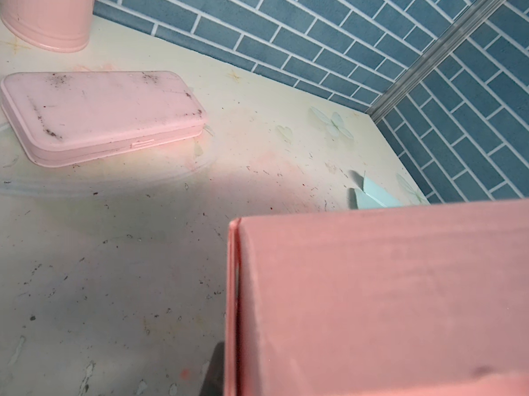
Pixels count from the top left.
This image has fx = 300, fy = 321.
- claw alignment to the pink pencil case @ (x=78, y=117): 0.146 m to the left, then 0.012 m up
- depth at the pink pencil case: 0.281 m
